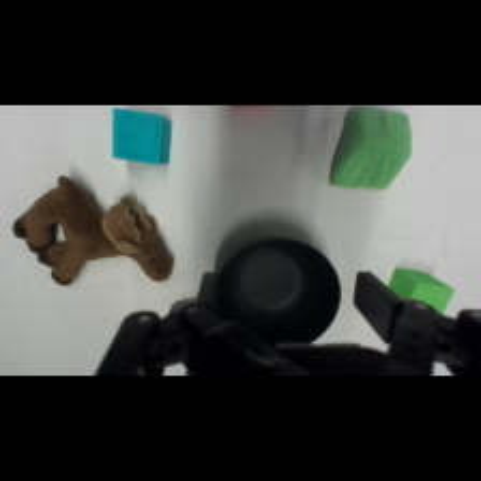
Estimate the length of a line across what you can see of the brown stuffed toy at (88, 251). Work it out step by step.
True size ~ 16.6 cm
Edges: (58, 281), (139, 204)
Apparent size = sqrt((139 - 58)**2 + (281 - 204)**2) = 112 px
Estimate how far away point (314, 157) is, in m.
0.36
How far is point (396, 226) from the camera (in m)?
0.39
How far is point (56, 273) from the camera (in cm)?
37.3
